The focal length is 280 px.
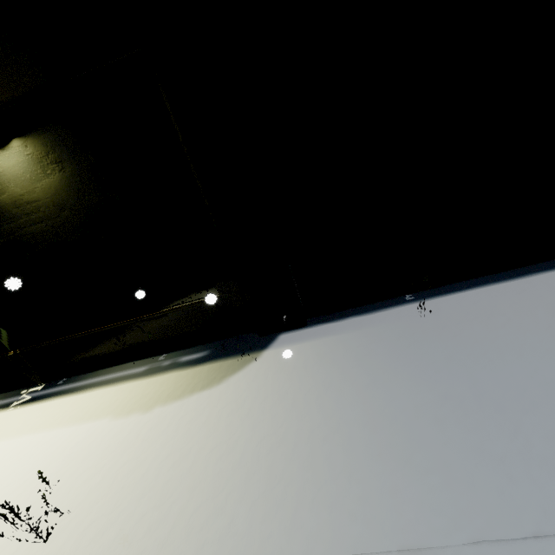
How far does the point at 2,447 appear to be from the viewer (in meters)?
4.77

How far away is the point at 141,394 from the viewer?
4.95 m

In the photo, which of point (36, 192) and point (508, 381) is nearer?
point (508, 381)

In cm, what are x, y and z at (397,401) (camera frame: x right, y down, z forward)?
(142, 146, 329)

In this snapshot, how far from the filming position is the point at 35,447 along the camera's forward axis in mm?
4516

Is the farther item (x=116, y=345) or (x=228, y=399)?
(x=116, y=345)

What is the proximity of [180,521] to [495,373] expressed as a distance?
3.80m

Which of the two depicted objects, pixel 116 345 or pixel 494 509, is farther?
pixel 116 345

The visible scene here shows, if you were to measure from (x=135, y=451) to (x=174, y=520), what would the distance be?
1324mm

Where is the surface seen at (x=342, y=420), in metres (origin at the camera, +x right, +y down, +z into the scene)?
(0.78, 1.69, 3.29)

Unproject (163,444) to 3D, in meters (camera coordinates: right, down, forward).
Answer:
(-1.55, 2.27, 3.77)

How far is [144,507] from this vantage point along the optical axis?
3.05 m

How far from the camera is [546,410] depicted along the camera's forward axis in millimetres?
2717

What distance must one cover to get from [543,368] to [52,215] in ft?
24.5

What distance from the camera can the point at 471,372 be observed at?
334 cm

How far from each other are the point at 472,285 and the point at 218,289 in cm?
458

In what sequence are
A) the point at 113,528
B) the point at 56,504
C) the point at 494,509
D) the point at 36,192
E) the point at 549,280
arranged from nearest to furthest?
1. the point at 494,509
2. the point at 113,528
3. the point at 56,504
4. the point at 549,280
5. the point at 36,192

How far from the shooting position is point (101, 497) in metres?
3.33

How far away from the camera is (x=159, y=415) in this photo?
14.1 feet

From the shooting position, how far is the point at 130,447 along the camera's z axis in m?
3.91

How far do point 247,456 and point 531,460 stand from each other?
2717 mm

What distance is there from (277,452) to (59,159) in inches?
215

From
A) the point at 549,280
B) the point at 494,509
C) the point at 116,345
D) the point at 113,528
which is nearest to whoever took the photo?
the point at 494,509
